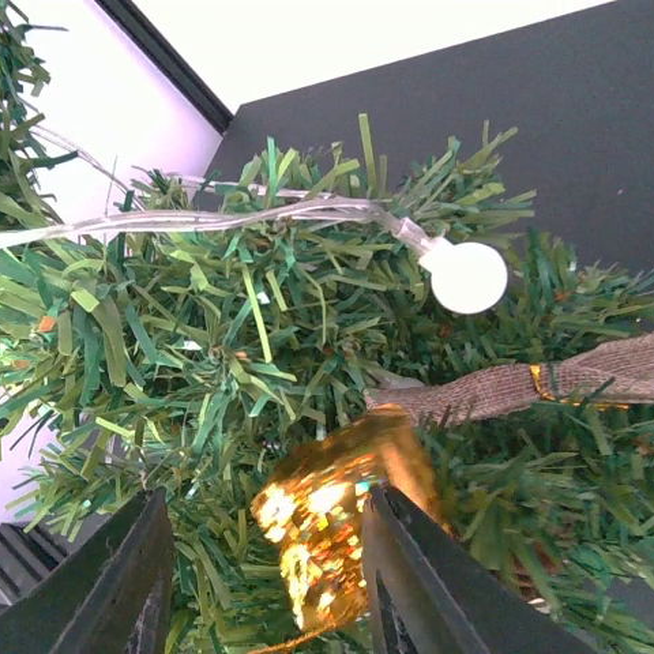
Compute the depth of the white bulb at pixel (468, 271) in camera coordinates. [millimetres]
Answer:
That's 113 millimetres.
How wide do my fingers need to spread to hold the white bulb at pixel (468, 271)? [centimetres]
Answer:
I'd put it at 1.6 centimetres.
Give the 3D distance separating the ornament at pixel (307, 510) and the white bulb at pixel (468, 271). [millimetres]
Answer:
I get 61 millimetres.
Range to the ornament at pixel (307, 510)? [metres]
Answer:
Maybe 0.113 metres.
